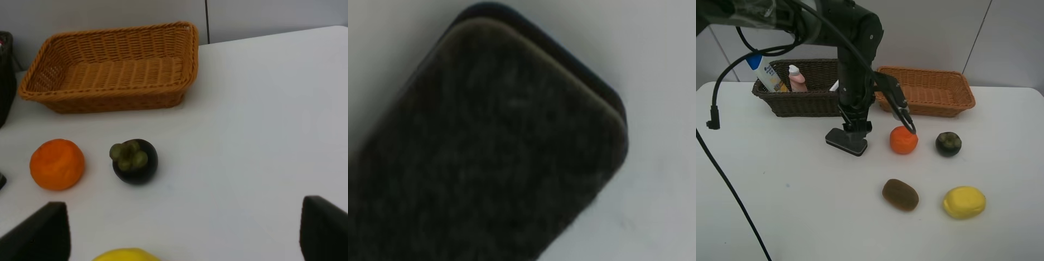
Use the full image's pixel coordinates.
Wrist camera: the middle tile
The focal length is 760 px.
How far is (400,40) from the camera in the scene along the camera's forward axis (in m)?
0.183

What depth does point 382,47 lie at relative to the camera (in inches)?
7.23

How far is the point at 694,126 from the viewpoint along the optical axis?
0.185 m

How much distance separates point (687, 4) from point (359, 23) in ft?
0.249

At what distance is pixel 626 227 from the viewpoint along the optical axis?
196 mm

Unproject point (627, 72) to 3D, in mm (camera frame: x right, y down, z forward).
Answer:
(25, -14, 181)

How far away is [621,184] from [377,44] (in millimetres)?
69

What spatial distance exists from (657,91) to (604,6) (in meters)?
0.024

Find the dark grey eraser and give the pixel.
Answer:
(454, 208)

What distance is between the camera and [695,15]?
17.6 centimetres

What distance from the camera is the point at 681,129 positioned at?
7.30 inches

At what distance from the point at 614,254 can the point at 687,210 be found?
0.022m

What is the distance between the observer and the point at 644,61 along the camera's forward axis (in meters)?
0.180

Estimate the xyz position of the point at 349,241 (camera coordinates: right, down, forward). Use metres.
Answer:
(-0.041, 0.026, 0.180)

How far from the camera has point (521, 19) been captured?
177 millimetres
